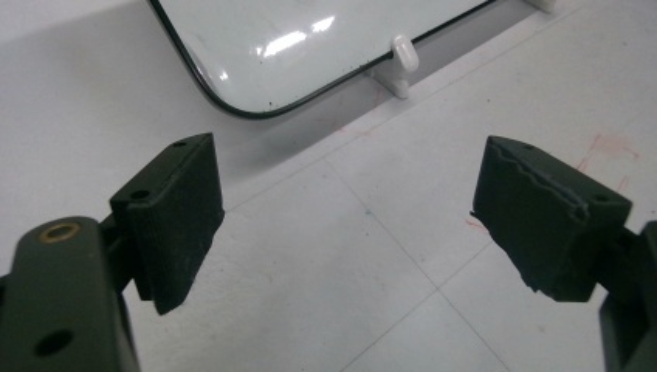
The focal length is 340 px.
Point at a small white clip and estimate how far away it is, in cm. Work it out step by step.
Location: (391, 73)
Edges: (386, 87), (414, 48)
Size in pixels = sqrt((414 - 386)^2 + (87 - 48)^2) = 48 px
Actual size: about 3.1 cm
Depth = focal length * actual size / size in pixels = 340 * 3.1 / 48 = 22.0 cm
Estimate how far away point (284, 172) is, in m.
0.189
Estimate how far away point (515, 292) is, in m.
0.160
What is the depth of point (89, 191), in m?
0.179
